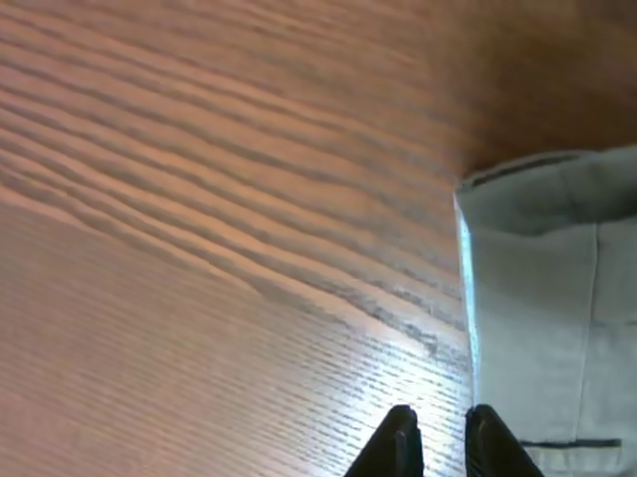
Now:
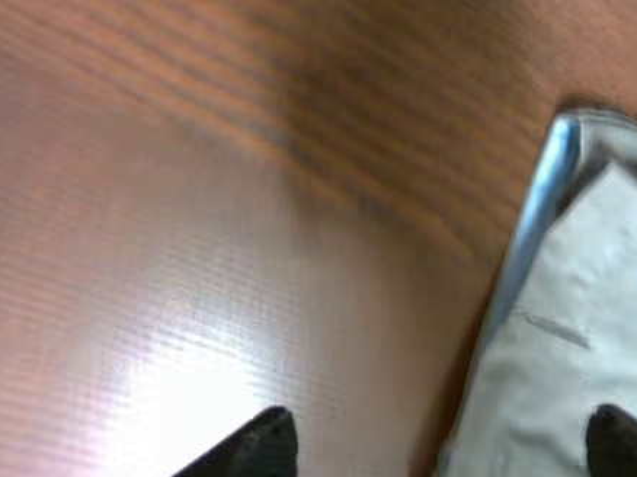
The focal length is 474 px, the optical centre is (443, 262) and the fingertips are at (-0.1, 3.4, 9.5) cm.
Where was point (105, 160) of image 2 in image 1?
[208, 325]
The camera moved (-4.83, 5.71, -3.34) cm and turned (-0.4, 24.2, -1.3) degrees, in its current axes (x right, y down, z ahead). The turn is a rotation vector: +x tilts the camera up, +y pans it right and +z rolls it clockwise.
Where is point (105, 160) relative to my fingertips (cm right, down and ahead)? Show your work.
In image 1: (208, 325)
Lens distortion: small
Without the rotation = (208, 325) rotated by (0.4, -24.2, 1.3) degrees = (-135, 336)
Disparity in x = -135 - 105 = -240 px
Pixels from centre = -135 - 443 = -578 px
Depth = (focal length · move right - pixels from centre · move ahead) / disparity = (474 · (-4.83) - (-578) · (-3.34)) / (-240) = (-2289.42 - 1930.52) / (-240) = -4219.94 / (-240) = 17.6 cm
Right of the camera ≈ -12.7 cm
Down from the camera ≈ -3.8 cm
Offset = (right, down, depth) - fingertips = (-12.7, -3.8, 17.6) - (-0.1, 3.4, 9.5) = (-12.6, -7.2, 8.1) cm
Is that point where the fingertips would close? no
